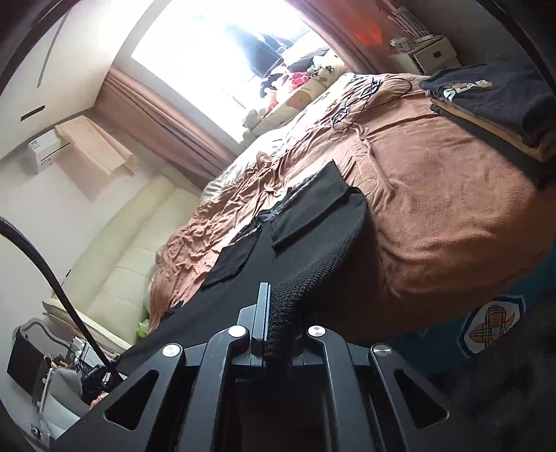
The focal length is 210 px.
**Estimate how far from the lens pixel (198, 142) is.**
Close to 177.6 centimeters.

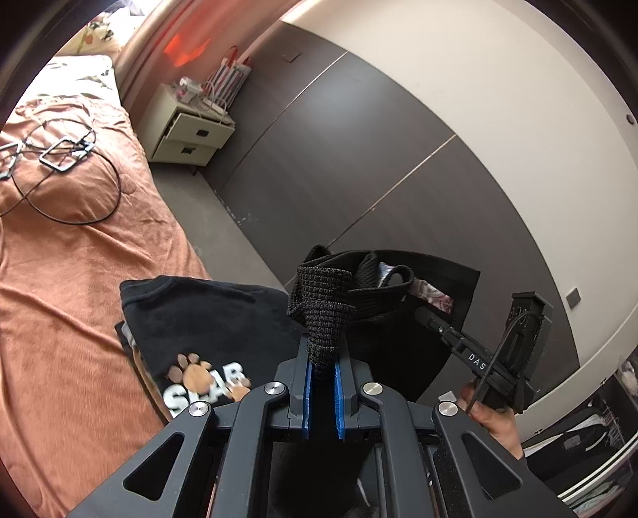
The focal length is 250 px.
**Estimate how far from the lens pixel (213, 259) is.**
Close to 105.2 centimeters.

